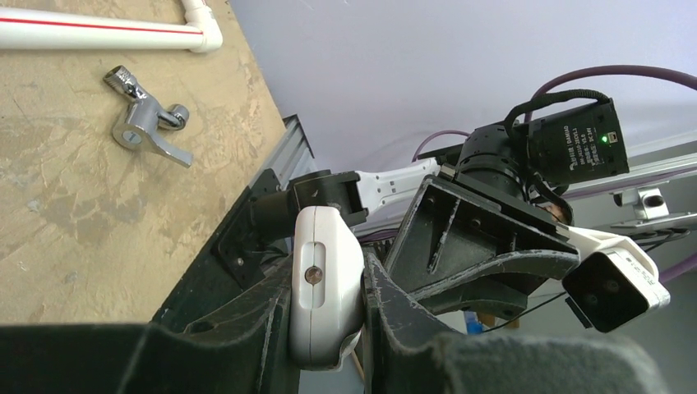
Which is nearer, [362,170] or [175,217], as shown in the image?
[175,217]

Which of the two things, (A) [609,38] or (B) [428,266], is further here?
(A) [609,38]

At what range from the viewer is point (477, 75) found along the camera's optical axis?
0.66 meters

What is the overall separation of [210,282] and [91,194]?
14.9 centimetres

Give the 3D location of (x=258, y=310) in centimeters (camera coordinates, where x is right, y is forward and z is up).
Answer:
(-2.2, 8.2, -2.6)

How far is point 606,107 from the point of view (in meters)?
0.24

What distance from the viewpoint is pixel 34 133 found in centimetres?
24.1

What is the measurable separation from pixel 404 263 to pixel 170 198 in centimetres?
26.2

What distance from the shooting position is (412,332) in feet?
0.22

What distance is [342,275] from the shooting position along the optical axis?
0.10 m

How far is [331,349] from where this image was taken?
0.315 ft

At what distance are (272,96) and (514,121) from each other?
506 millimetres

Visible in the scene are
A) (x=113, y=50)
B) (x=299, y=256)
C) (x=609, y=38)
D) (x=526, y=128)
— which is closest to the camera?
(x=299, y=256)

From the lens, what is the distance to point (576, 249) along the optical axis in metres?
0.20

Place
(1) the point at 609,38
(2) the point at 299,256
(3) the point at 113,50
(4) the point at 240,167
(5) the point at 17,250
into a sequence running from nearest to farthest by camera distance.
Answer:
(2) the point at 299,256 < (5) the point at 17,250 < (3) the point at 113,50 < (4) the point at 240,167 < (1) the point at 609,38

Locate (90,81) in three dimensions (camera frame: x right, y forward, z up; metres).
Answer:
(-0.220, 0.291, 0.099)

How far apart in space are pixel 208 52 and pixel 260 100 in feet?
0.41

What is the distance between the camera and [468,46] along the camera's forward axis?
24.77 inches

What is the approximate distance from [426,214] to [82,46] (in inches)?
11.58

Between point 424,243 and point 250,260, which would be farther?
point 250,260

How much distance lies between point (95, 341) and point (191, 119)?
42.0cm

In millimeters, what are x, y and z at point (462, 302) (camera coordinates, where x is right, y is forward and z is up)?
(69, 226, -66)

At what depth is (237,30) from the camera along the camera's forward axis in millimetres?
561
